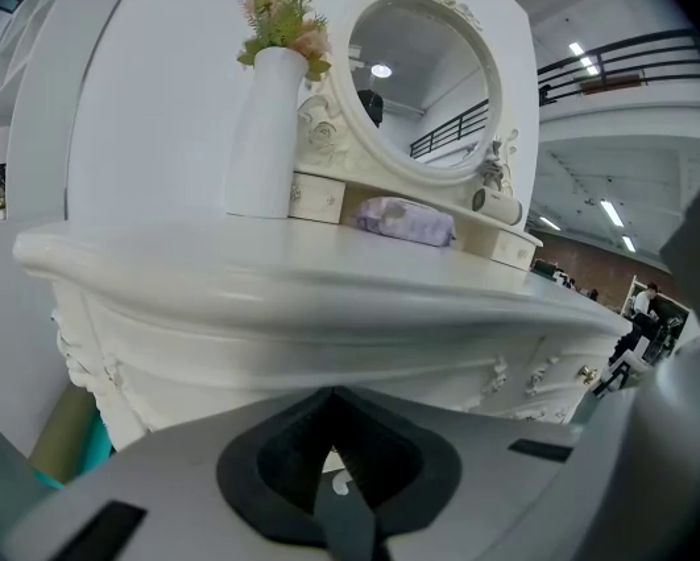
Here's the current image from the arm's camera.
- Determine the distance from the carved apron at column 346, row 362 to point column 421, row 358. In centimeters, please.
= 4.9
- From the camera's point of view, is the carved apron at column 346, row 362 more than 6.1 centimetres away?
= Yes.
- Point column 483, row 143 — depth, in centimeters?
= 44.6
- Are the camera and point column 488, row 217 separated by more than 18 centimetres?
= Yes.
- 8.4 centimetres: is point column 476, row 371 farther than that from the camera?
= Yes.
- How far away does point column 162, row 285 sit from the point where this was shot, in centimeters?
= 5.3
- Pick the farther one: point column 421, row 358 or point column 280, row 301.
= point column 421, row 358
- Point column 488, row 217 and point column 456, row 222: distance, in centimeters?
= 7.3
